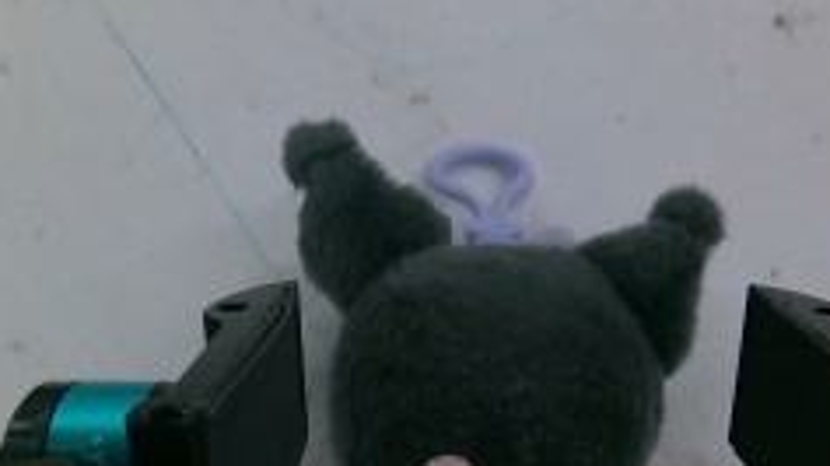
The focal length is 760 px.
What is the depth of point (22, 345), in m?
0.18
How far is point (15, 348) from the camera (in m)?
0.18
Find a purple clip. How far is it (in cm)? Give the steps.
Location: (457, 155)
Endpoints: (443, 194), (527, 194)
Apparent size = 527 - 443 = 84 px
Actual size: about 2.2 cm
Distance from the camera = focal length * actual size / apparent size = 760 * 2.2 / 84 = 19.9 cm
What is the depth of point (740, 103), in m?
0.22
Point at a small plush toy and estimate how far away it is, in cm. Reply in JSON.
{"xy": [513, 345], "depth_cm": 12.8}
